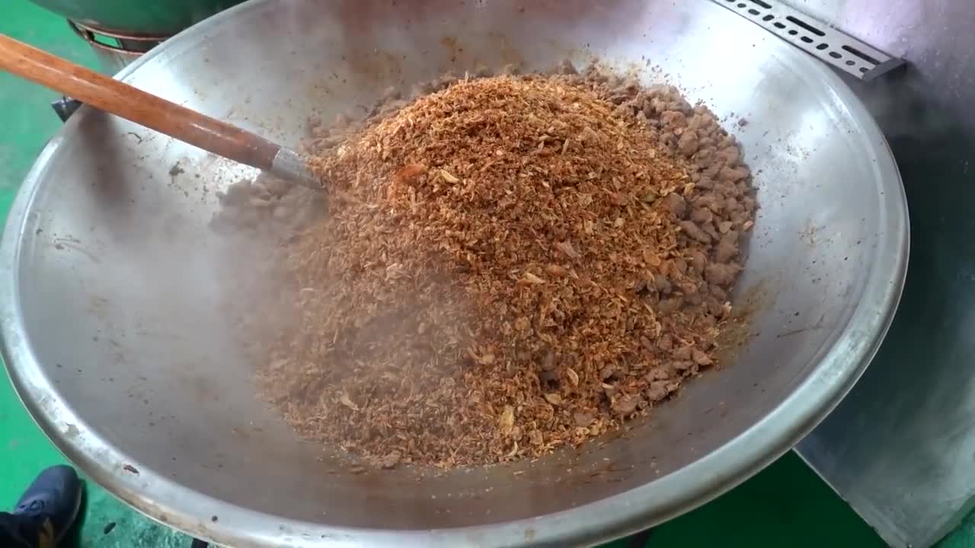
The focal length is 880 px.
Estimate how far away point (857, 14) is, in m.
0.97
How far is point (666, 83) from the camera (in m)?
1.08
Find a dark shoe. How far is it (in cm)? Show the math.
Pixel: (51, 504)
Endpoints: (36, 545), (66, 466)
Size in the image = √((66 − 36)² + (545 − 466)²) = 85 px
True size ≈ 12.0 cm
Depth = focal length × true size / size in the image = 880 × 12.0 / 85 = 124.2 cm
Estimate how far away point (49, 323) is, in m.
0.83
